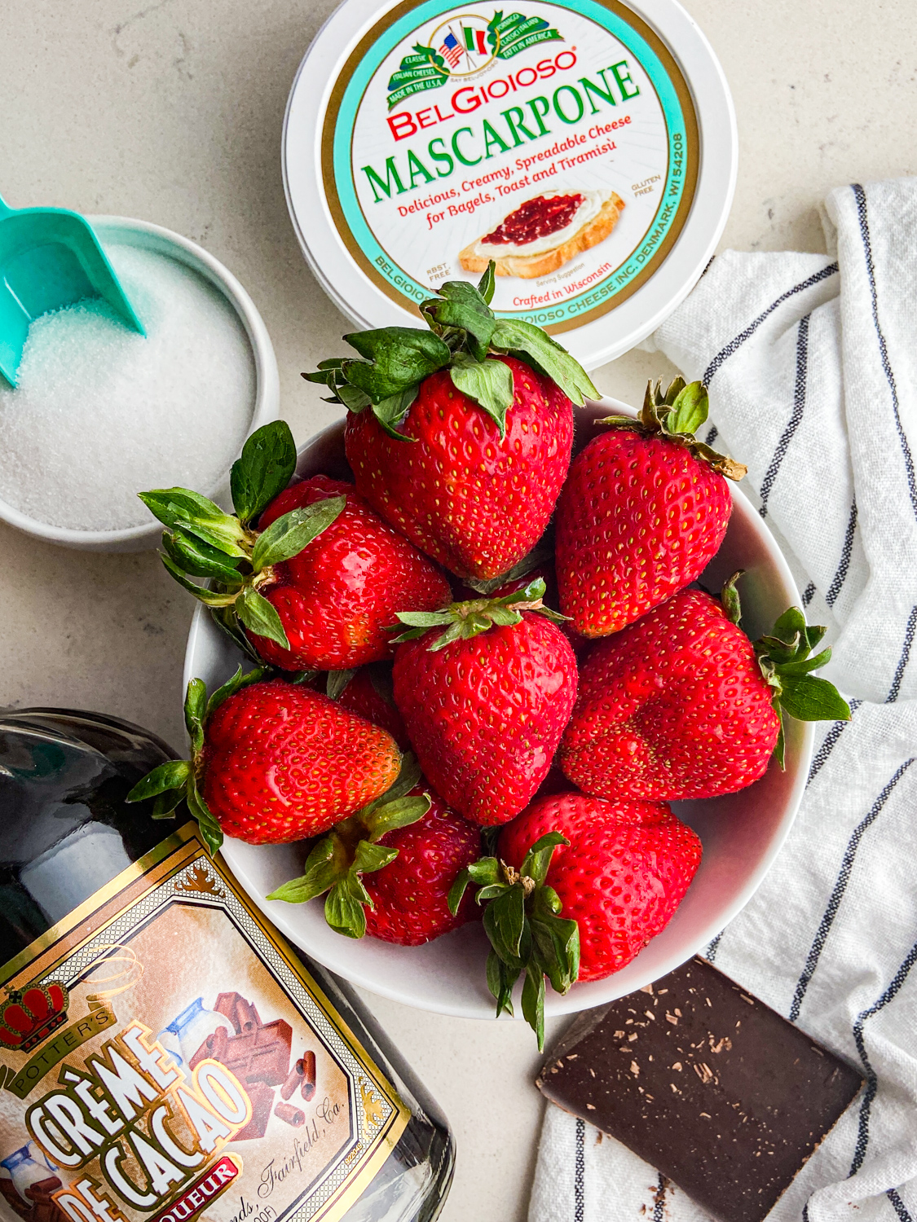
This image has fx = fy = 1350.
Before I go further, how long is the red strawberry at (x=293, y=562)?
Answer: Judging from the image, the red strawberry at (x=293, y=562) is about 7.1 centimetres long.
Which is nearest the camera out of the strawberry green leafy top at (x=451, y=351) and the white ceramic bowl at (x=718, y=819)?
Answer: Between the strawberry green leafy top at (x=451, y=351) and the white ceramic bowl at (x=718, y=819), the one closer to the camera is the strawberry green leafy top.
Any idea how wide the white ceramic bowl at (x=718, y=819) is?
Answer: The white ceramic bowl at (x=718, y=819) is approximately 15.2 centimetres in width.
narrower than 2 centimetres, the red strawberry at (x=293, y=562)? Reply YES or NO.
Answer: NO
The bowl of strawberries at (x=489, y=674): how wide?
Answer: The span of the bowl of strawberries at (x=489, y=674) from edge to edge is 15.5 centimetres.
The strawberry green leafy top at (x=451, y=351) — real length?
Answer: The estimated length of the strawberry green leafy top at (x=451, y=351) is 5.5 centimetres.
